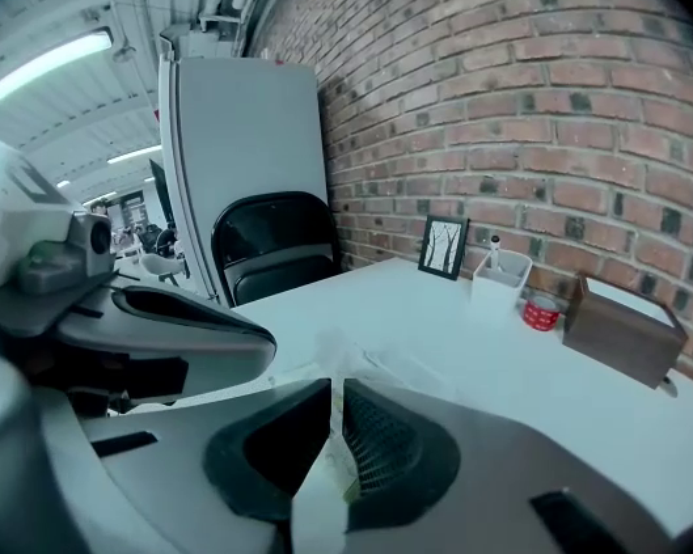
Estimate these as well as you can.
Q1. Which is nearer to the camera, would you say: the spot at pixel (307,191) or the spot at pixel (189,280)?
A1. The spot at pixel (307,191).

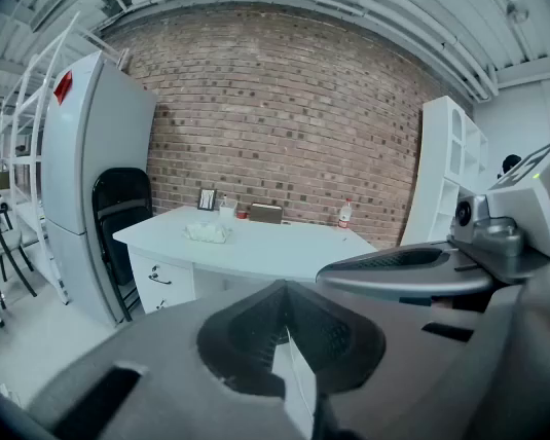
Q2. Which is nearer to the camera, would you say: the spot at pixel (262,200) or the spot at pixel (219,220)?
A2. The spot at pixel (219,220).

